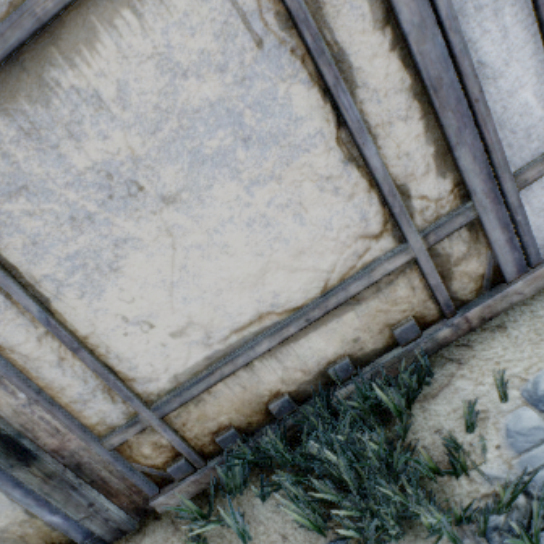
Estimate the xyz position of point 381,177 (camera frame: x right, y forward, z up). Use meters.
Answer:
(0.53, 2.62, 0.43)

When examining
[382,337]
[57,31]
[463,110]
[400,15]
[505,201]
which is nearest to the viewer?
[57,31]

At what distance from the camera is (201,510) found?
9.64ft

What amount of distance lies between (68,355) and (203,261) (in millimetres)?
902

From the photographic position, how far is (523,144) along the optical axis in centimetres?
271

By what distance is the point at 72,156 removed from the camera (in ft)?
7.86

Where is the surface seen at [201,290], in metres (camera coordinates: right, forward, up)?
(-0.37, 2.73, -0.12)

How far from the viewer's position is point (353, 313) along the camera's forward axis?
2.92m

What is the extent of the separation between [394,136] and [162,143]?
3.53 feet

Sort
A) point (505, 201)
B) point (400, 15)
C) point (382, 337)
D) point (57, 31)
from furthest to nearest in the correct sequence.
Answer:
point (382, 337) → point (505, 201) → point (400, 15) → point (57, 31)

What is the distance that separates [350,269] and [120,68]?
4.68ft

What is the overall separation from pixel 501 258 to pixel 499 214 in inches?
10.0

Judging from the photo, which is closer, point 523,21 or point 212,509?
point 523,21

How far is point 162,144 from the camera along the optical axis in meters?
2.44

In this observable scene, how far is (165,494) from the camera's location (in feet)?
10.4

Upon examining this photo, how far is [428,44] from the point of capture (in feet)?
7.98

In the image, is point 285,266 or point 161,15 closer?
point 161,15

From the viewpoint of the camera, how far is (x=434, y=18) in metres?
2.40

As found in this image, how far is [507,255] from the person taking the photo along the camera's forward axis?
2893 mm

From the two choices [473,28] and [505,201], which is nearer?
[473,28]

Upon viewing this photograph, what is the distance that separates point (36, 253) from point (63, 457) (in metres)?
1.30

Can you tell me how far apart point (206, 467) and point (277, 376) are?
0.78 meters

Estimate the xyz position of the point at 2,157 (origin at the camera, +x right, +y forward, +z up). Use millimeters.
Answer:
(-1174, 2355, 473)
